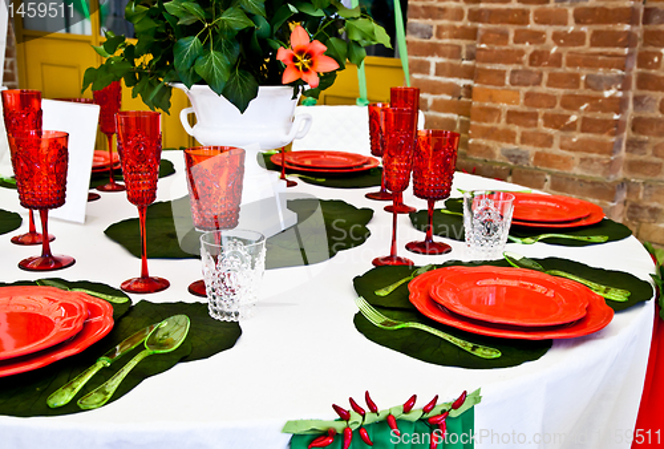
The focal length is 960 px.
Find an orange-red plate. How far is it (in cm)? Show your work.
Location: (507, 295)
Opposite edges: (432, 286), (586, 306)
Span in pixels = √((586 − 432)² + (306 − 286)²) = 155 px
Actual span ≈ 21.5 cm
Depth = focal length × actual span / span in pixels = 960 × 21.5 / 155 = 133.2 cm
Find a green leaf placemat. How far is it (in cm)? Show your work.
Location: (280, 245)
Opposite edges: (108, 234), (368, 231)
Span in pixels = √((368 − 108)² + (234 − 231)²) = 260 px
Actual span ≈ 45.1 cm
Depth = focal length × actual span / span in pixels = 960 × 45.1 / 260 = 166.5 cm
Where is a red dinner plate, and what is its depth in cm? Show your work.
Location: (509, 332)
Opposite edges: (411, 300), (610, 322)
Span in pixels = √((610 − 411)² + (322 − 300)²) = 200 px
Actual span ≈ 26.5 cm
Depth = focal length × actual span / span in pixels = 960 × 26.5 / 200 = 127.2 cm
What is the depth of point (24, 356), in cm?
112.6
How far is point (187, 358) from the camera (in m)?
1.171
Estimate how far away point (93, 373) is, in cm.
112.2
